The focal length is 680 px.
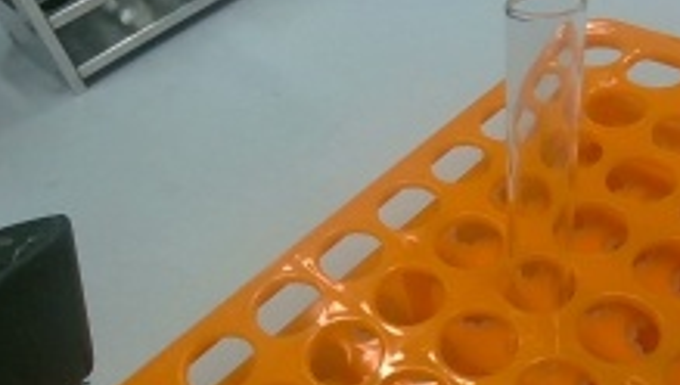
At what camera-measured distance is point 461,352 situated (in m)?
0.157

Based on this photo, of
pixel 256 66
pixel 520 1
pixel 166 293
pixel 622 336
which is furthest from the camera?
pixel 256 66

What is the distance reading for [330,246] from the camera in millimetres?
187

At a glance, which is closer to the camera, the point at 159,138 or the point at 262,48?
the point at 159,138

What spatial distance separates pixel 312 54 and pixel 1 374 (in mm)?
298

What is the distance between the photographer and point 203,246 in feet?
0.883

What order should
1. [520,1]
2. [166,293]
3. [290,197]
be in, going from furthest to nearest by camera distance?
[290,197]
[166,293]
[520,1]

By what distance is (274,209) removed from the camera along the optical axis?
10.86 inches

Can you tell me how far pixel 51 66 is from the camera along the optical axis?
1.237 feet

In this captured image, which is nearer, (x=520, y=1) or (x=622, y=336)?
(x=520, y=1)

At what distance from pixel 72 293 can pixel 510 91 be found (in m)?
0.089

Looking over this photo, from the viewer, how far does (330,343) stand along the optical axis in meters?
0.165

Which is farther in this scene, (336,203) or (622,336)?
(336,203)

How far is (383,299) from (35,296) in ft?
0.346

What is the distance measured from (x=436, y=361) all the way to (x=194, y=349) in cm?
6.2

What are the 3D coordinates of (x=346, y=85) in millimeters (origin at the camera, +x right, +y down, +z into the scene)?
(3, -51, 329)

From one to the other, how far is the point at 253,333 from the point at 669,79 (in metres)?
0.157

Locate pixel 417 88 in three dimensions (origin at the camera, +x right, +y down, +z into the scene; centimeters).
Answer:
(3.6, -4.7, 31.4)

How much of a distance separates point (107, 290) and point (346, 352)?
13.5 centimetres

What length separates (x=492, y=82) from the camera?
1.001 ft

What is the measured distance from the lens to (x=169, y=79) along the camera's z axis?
36.5 cm

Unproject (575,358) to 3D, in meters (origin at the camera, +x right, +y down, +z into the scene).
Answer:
(0.052, 0.037, 0.145)

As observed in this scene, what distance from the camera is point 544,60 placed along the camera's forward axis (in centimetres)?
12.5
